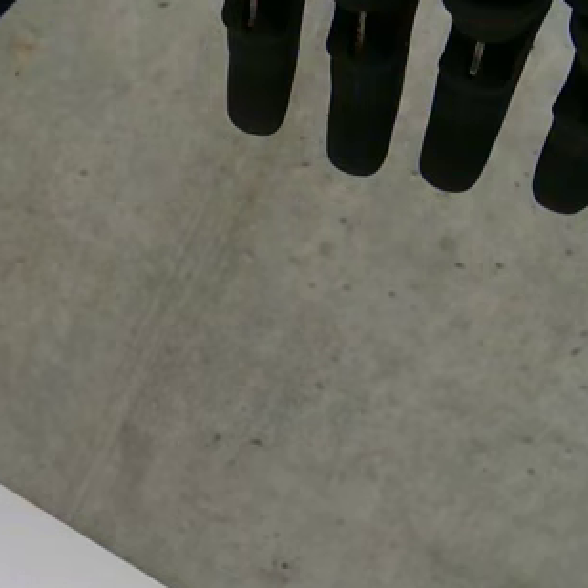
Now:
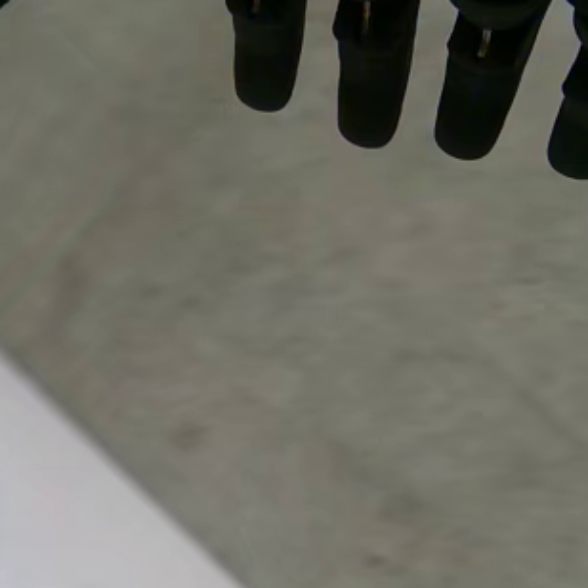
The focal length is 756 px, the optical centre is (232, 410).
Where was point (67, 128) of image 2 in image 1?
[101, 306]
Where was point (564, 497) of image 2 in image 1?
out of view
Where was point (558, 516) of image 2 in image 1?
out of view
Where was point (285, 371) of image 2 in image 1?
[362, 487]
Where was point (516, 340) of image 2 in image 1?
[579, 409]
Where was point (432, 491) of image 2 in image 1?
[536, 572]
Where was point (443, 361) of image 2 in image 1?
[514, 444]
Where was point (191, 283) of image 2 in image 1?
[251, 423]
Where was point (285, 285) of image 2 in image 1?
[343, 406]
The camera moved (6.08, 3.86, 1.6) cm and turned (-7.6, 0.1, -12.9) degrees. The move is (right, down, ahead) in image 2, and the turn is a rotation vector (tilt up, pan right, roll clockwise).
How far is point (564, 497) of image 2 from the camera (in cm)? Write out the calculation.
In image 1: out of view, so can't triangulate
Estimated depth ~ 62.0 cm
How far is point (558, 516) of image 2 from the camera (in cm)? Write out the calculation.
In image 1: out of view, so can't triangulate
Estimated depth ~ 62.3 cm
